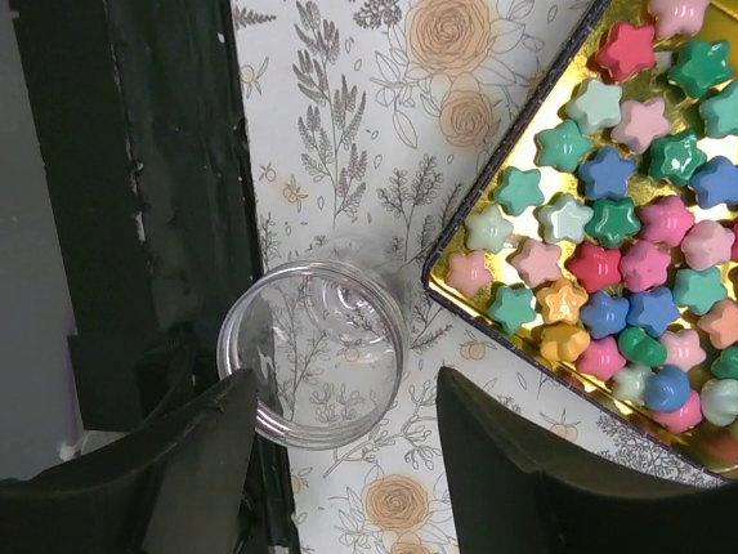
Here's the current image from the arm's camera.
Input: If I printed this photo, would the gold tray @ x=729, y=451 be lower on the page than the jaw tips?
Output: Yes.
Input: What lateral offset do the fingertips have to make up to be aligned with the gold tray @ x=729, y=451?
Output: It comes to 18.1 cm to the right.
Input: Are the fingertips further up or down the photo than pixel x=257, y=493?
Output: The fingertips are further up in the photo.
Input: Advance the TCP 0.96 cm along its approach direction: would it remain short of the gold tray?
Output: yes
